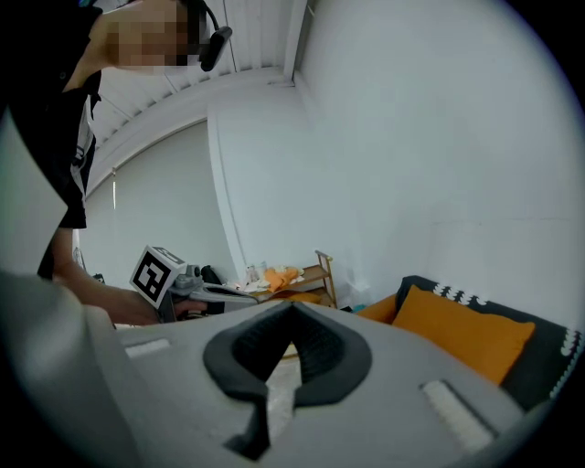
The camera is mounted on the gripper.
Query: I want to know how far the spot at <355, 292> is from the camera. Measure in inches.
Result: 45.1
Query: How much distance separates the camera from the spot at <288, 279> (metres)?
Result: 0.931
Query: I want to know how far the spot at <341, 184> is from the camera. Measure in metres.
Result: 1.109
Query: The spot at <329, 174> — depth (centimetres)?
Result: 121.7
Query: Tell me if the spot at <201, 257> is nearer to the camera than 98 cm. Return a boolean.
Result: False
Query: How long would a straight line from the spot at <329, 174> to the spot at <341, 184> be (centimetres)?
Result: 18.8
